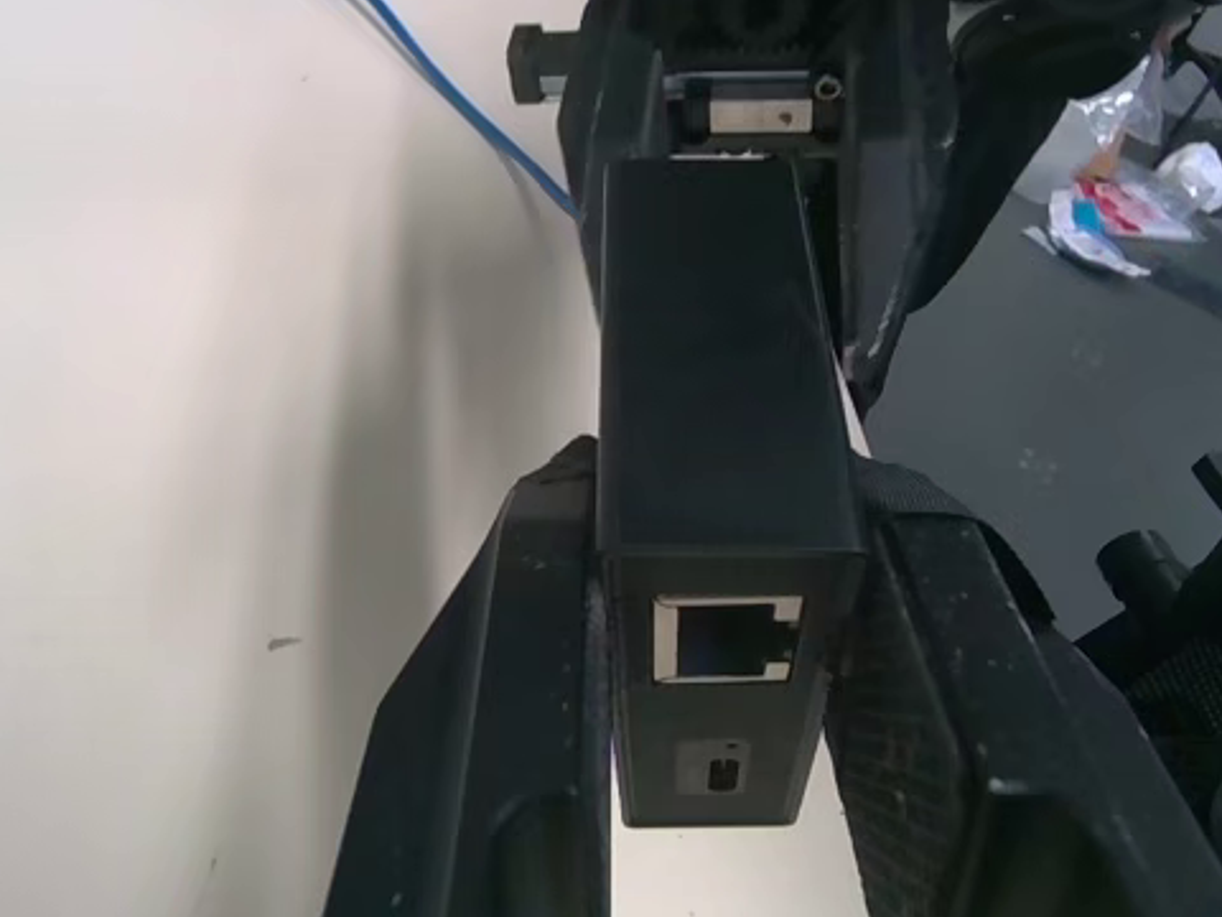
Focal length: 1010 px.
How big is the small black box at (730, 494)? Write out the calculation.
Real span ≈ 6.7 cm
Edge pixels: (730, 159), (730, 824)
Span in the image = 824 - 159 = 665 px
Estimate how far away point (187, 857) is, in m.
0.176
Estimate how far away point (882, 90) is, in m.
0.144
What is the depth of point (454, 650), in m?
0.068
